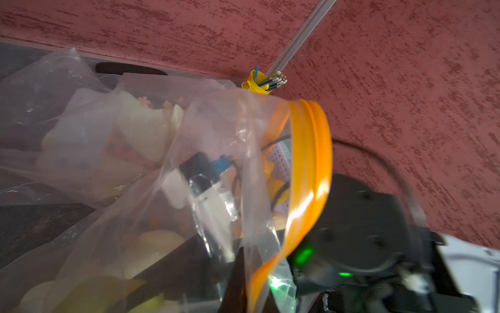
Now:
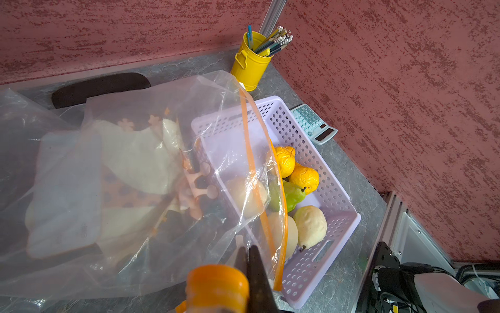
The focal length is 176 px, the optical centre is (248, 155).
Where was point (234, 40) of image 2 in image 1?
[243, 76]
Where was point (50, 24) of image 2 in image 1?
[116, 20]
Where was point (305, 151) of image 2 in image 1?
[282, 169]
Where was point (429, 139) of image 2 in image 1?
[384, 187]
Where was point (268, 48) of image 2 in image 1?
[267, 84]
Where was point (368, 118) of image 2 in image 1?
[339, 162]
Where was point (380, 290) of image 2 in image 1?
[328, 311]
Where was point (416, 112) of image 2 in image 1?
[375, 163]
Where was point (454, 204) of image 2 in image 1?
hidden
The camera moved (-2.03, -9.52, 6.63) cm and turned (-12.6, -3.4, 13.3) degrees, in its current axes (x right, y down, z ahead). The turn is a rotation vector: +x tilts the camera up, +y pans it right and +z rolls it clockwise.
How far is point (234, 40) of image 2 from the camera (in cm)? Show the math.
In image 1: (243, 76)
Lens distortion: small, but non-square pixels can throw off triangulation
Depth by eye ~ 62.0 cm
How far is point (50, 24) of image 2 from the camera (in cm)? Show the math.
In image 1: (116, 20)
Lens distortion: small, but non-square pixels can throw off triangulation
Depth by eye ~ 29.4 cm
